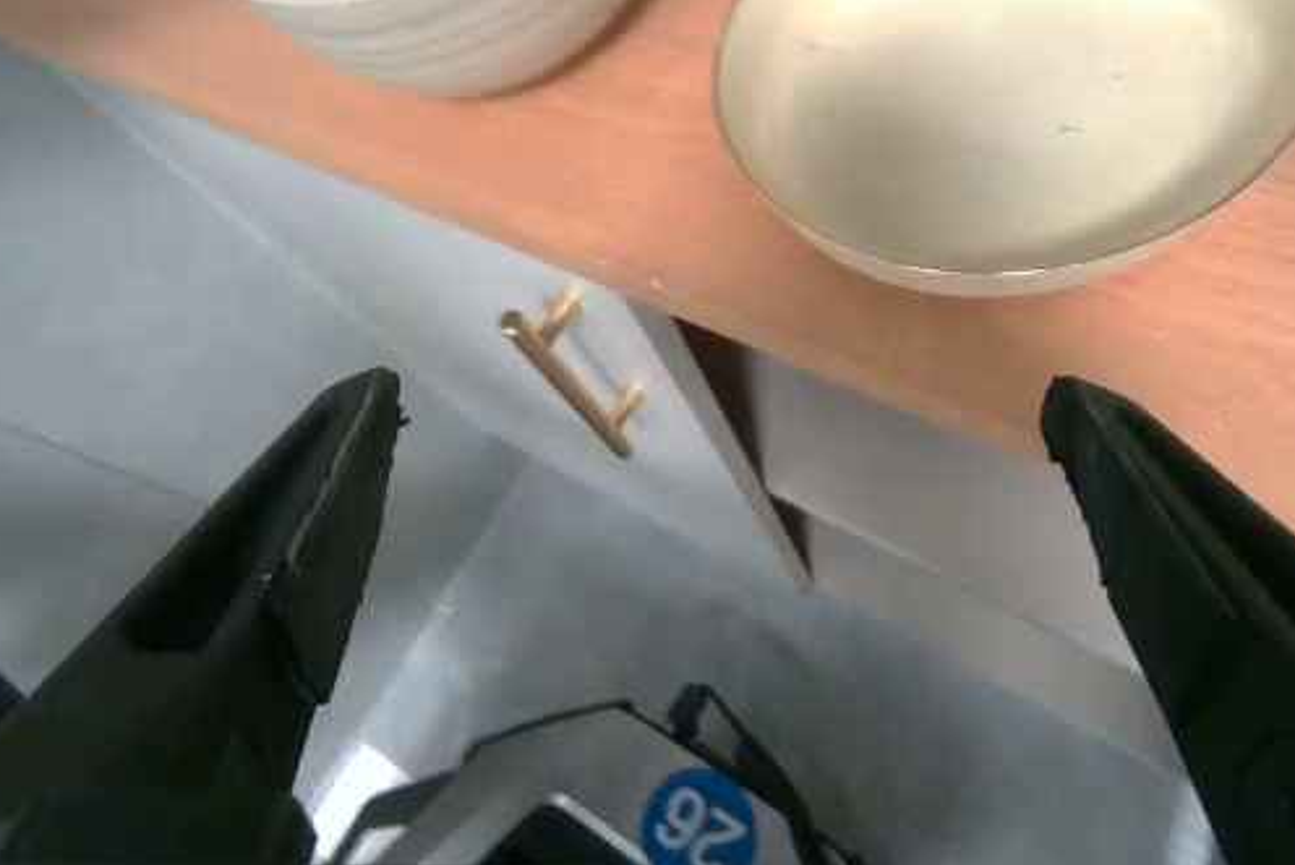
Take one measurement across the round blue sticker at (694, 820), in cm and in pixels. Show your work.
Actual span ≈ 8.9 cm
Edge pixels: (643, 820), (753, 820)
Span in the image = 753 − 643 = 110 px
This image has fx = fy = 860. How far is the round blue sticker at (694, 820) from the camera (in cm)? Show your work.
Depth = focal length × actual span ÷ span in the image = 860 × 8.9 ÷ 110 = 69.6 cm
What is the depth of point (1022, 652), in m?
0.705
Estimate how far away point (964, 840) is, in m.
0.823
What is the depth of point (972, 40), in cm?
24.4
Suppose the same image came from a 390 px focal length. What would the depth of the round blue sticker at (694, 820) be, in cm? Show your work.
Depth = focal length × actual span ÷ span in the image = 390 × 8.9 ÷ 110 = 31.6 cm
